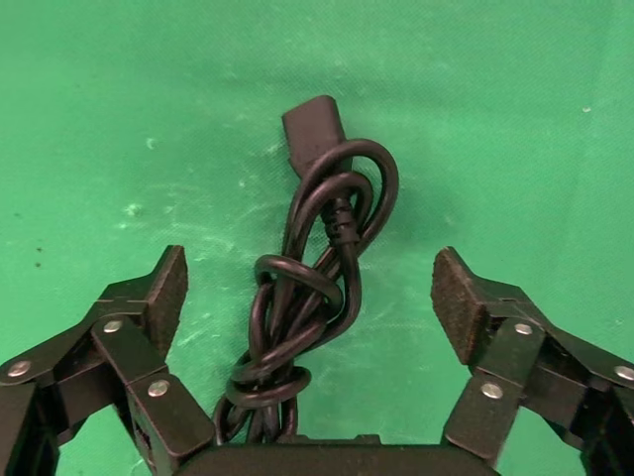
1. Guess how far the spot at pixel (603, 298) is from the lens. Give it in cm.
Roughly 28.1 cm from the viewpoint.
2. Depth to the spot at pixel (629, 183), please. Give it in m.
Around 0.272 m.
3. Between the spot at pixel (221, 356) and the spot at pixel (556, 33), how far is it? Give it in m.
Estimated: 0.275 m.
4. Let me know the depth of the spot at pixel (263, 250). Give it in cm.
26.0 cm.
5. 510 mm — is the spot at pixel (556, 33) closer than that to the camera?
yes
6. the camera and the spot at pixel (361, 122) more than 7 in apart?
yes
